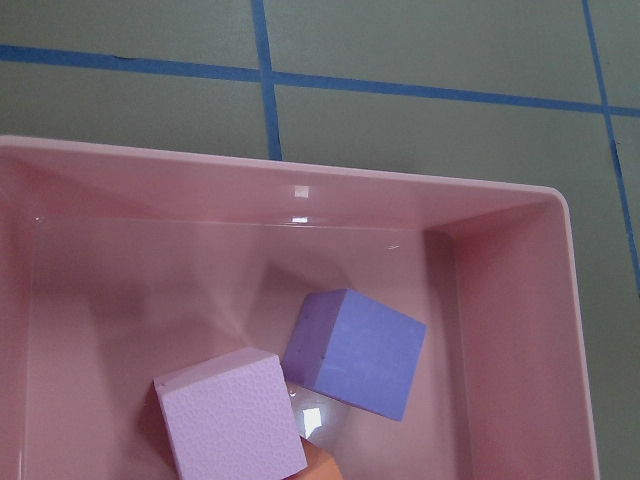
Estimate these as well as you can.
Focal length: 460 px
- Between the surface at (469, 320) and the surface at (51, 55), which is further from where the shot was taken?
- The surface at (469, 320)
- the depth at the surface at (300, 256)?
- Approximately 331 mm
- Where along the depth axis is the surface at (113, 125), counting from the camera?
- Approximately 293 mm
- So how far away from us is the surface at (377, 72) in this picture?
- Approximately 386 mm
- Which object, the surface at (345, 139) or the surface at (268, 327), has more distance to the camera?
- The surface at (345, 139)
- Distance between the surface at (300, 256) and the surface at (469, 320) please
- Approximately 150 mm
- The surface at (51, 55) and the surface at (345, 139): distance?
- Approximately 204 mm
